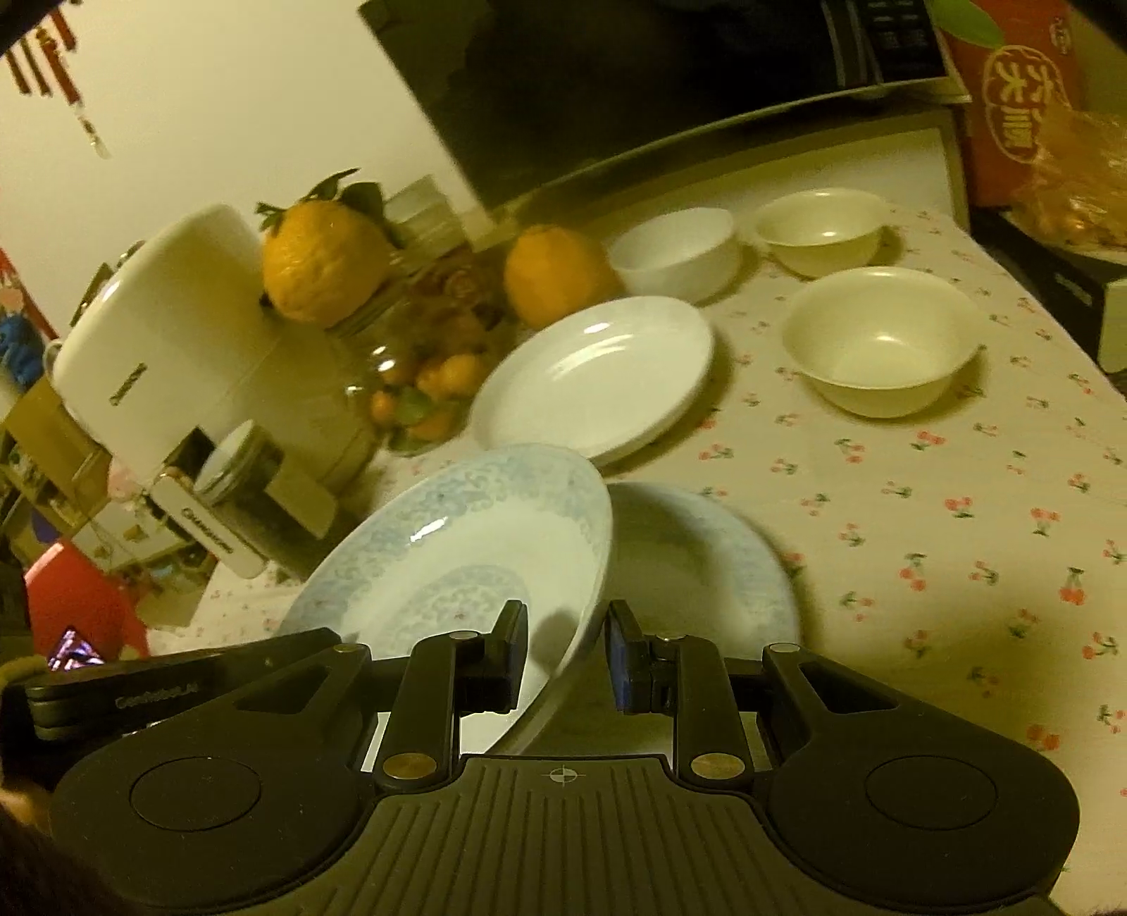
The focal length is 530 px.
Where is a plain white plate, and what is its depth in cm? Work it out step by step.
Pixel: (592, 374)
Opposite edges: (483, 448), (710, 325)
Size in the image = √((710 − 483)² + (448 − 325)²) = 258 px
Actual size ≈ 16.4 cm
Distance from the camera = focal length × actual size / size in the image = 530 × 16.4 / 258 = 33.7 cm
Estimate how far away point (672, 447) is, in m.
0.286
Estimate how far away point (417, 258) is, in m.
0.410
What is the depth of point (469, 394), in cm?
39.7
